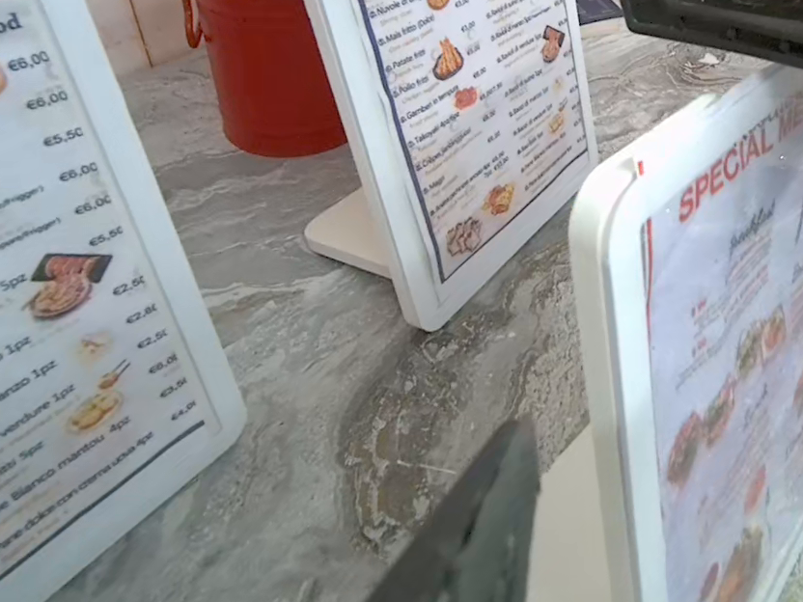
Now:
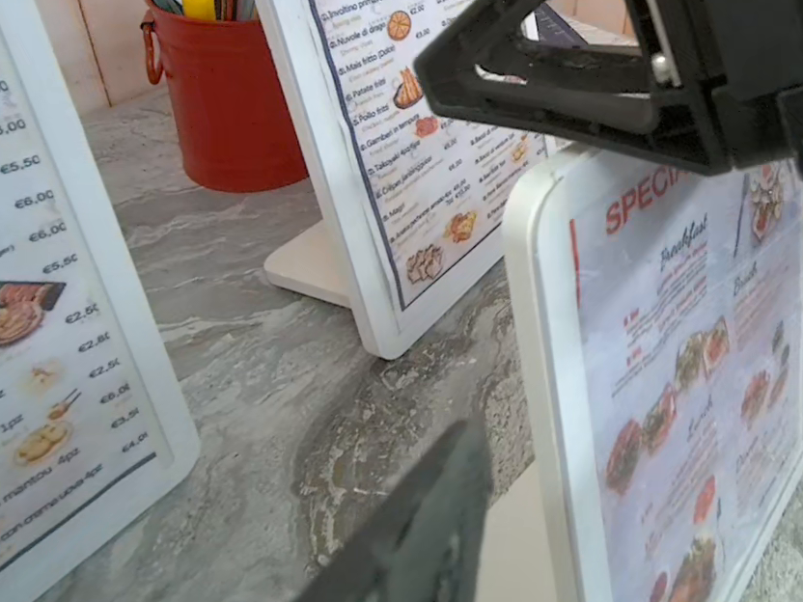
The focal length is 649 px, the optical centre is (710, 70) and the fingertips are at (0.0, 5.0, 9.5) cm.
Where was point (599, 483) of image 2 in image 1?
[659, 475]
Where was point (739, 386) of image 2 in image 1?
[793, 374]
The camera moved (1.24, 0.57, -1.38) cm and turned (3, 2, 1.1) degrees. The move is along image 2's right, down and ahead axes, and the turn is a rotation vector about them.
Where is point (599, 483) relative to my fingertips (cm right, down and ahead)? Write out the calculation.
In image 1: (659, 475)
Lens distortion: small
Without the rotation = (659, 475) rotated by (-3, -2, -1.1) degrees = (642, 526)
Shift in x = 642 - 599 = 43 px
Pixels from centre = 642 - 710 = -68 px
Depth = (focal length × move right - pixels from centre × move ahead) / shift = (649 × 1.24 - (-68) × (-1.38)) / 43 = (804.76 - 93.84) / 43 = 710.92 / 43 = 16.5 cm
Right of the camera ≈ -2.8 cm
Down from the camera ≈ 9.8 cm
Offset = (right, down, depth) - fingertips = (-2.8, 9.8, 16.5) - (0.0, 5.0, 9.5) = (-2.8, 4.8, 7.0) cm
Would closing now pinch that exact spot? no
